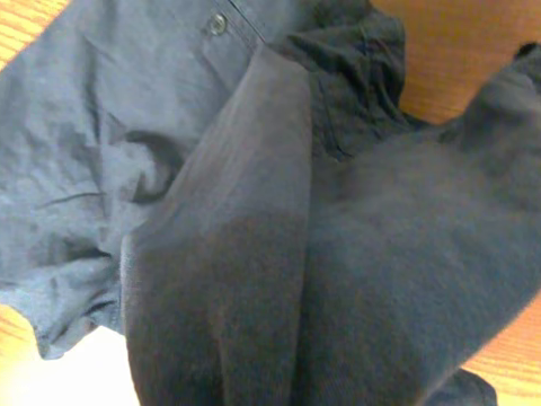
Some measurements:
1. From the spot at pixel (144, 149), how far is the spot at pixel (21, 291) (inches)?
It's about 8.1 inches.
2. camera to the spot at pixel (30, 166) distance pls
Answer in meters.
About 0.342 meters.
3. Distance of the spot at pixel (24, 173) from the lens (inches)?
Estimated at 13.5 inches.
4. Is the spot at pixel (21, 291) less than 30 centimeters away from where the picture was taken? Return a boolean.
False
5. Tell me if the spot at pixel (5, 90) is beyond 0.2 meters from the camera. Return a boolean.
True
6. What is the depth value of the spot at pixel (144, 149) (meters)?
It's roughly 0.333 meters from the lens.
